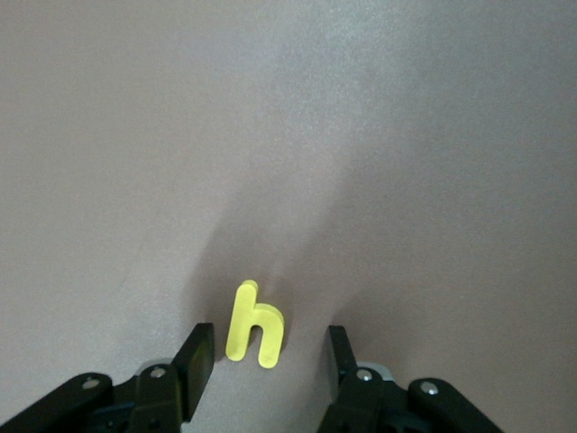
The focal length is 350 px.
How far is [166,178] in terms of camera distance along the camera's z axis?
0.513 feet

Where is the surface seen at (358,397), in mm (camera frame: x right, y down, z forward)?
(20, 52, 102)

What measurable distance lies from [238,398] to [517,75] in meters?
0.187

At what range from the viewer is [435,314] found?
152mm

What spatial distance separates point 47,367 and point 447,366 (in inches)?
7.17

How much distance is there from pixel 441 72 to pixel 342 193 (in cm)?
6.7

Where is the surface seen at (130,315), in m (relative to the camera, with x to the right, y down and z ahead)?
(-0.074, 0.043, 0.159)

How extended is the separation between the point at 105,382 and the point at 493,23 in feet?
0.660

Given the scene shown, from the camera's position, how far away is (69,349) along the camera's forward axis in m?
0.160

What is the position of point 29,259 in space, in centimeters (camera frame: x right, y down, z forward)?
(-12.1, 1.8, 16.0)

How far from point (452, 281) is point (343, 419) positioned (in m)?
0.089

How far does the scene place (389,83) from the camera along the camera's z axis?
0.151 m

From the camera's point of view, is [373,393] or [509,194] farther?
[509,194]

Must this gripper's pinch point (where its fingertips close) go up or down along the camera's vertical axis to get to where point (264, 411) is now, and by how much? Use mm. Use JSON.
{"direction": "down", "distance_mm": 24}

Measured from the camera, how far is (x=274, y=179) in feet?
0.506

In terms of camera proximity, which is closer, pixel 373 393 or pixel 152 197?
pixel 373 393

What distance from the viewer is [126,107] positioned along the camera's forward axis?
6.16 inches

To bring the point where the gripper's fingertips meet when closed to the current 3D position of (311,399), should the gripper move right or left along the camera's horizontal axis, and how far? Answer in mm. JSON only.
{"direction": "right", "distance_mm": 19}

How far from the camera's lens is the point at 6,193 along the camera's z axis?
6.30 inches

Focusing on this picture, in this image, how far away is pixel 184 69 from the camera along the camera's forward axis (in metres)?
0.155

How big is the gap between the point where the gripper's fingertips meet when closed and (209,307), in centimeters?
3.6

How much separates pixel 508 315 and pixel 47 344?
0.209 meters

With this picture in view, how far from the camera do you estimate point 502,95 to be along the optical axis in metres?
0.149

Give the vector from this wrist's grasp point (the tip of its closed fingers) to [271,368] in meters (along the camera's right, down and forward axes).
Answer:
(0.002, 0.004, -0.008)
